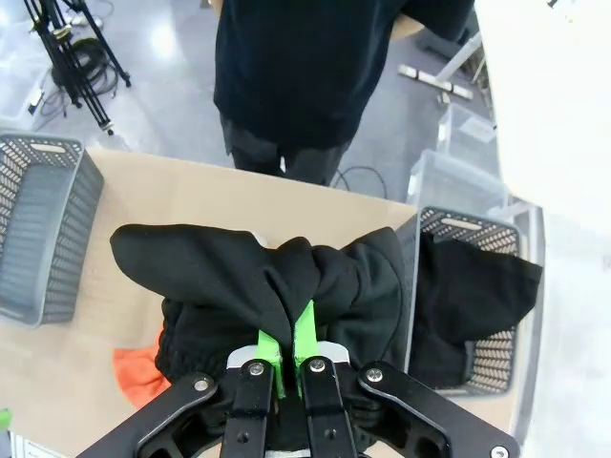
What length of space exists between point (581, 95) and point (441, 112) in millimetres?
986

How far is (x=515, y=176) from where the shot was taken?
2.429 feet

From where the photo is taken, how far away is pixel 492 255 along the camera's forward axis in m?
0.569

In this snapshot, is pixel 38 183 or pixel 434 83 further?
pixel 434 83

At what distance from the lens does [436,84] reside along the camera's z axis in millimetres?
1858

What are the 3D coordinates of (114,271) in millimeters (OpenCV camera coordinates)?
(-331, 58, 537)

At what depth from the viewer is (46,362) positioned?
1.561 feet

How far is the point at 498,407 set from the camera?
59.8cm

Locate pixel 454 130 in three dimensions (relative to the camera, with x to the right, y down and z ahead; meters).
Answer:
(0.834, -0.603, 1.762)

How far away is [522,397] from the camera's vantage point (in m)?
1.519

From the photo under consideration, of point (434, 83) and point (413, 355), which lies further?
point (434, 83)

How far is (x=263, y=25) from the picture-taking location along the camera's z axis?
446mm

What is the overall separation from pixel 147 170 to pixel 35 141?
0.224m

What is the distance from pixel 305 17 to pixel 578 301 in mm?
1798

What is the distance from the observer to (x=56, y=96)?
4.770ft

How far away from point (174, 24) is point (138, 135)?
790 millimetres

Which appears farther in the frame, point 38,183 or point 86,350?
point 38,183
